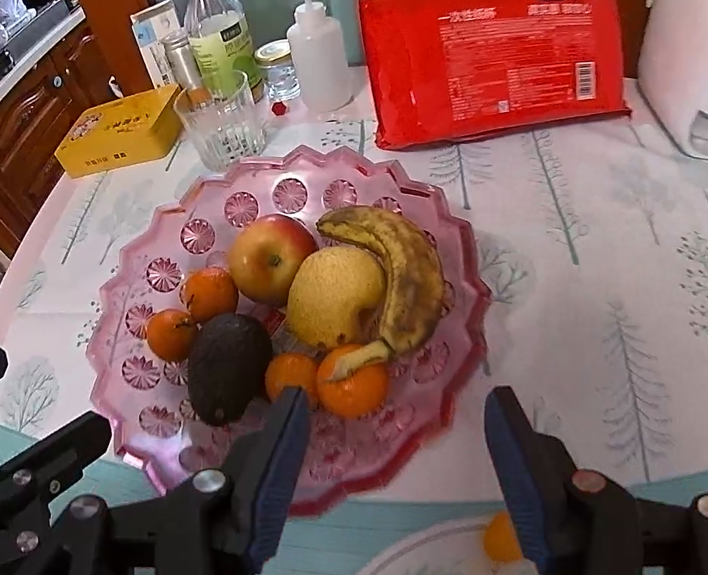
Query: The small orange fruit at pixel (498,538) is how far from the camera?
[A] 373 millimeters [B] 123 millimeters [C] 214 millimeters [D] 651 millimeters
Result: [C] 214 millimeters
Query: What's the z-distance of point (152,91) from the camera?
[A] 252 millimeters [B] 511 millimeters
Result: [B] 511 millimeters
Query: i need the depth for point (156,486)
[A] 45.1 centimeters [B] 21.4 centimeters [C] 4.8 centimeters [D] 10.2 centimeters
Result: [B] 21.4 centimeters
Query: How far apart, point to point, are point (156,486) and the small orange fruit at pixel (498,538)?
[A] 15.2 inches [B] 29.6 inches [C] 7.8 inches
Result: [C] 7.8 inches
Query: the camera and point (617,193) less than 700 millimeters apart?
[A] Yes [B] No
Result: [A] Yes
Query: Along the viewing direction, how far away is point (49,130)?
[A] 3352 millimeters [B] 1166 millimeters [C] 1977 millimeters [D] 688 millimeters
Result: [B] 1166 millimeters
